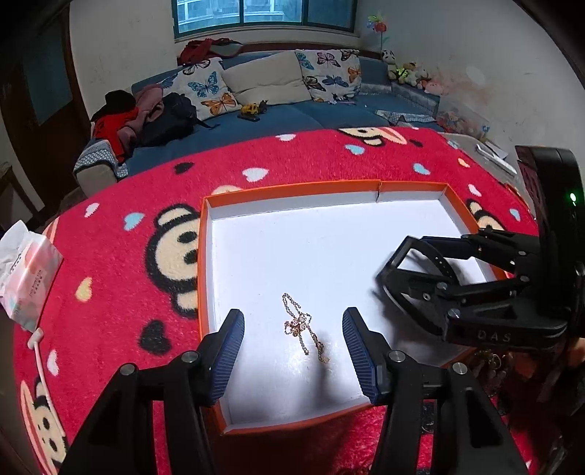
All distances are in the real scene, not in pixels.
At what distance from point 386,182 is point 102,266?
1.096 ft

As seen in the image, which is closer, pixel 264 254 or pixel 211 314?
pixel 211 314

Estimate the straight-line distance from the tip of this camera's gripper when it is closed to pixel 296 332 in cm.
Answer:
3.9

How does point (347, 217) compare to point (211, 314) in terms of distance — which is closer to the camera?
point (211, 314)

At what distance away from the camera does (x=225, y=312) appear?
166 mm

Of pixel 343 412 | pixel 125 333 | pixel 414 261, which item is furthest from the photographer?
pixel 414 261

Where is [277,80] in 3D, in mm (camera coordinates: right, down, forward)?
(-116, -1252, 1269)

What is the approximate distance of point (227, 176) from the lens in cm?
26.6

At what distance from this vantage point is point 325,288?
183 mm

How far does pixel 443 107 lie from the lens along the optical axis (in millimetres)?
1240

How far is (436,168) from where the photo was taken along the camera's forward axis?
0.313 metres

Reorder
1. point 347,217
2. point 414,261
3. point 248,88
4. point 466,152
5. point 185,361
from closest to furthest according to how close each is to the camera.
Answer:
1. point 185,361
2. point 414,261
3. point 347,217
4. point 466,152
5. point 248,88

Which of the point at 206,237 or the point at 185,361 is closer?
the point at 185,361

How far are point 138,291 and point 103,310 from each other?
0.048 metres

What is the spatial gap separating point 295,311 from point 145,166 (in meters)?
1.078

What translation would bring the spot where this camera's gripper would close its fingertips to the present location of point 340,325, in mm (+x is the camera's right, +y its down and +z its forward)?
(37, 20, 35)

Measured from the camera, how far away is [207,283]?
0.162 meters

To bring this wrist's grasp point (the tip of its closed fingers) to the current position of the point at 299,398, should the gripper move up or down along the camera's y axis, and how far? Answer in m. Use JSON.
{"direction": "down", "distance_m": 0.067}

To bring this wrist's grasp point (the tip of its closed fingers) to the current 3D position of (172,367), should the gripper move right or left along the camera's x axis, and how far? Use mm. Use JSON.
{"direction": "left", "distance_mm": 46}

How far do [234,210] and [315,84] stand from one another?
1.687 meters

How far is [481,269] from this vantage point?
0.202 meters

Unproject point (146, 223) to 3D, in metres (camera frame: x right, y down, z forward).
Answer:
(-0.172, -0.036, 0.221)

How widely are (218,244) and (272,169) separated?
0.433 feet

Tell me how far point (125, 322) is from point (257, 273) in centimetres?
13.4

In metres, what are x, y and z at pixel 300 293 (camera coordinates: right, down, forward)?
(0.006, 0.032, 0.179)

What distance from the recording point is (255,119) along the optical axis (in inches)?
43.93

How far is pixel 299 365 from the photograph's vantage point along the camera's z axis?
0.148 meters
